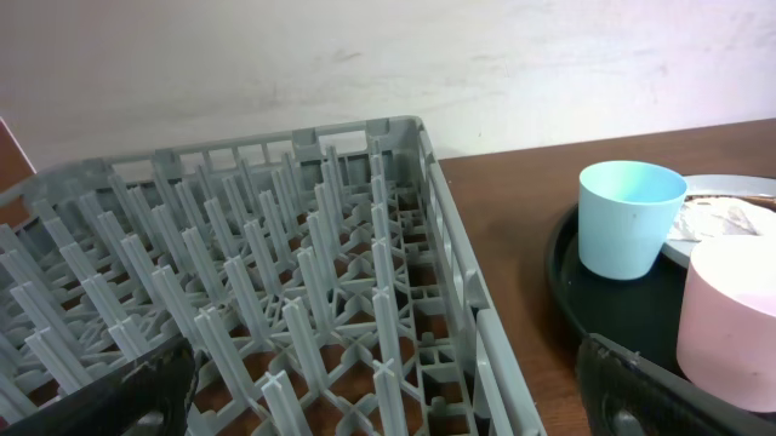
> Suppose a sheet of paper hides the photo's left half. Would most of the round tray at <628, 310> be hidden?
no
> If the camera pans right, will the light-blue cup drift toward the middle of the frame?
yes
> Would turning the camera left reduce the error in centring the light-blue cup?
no
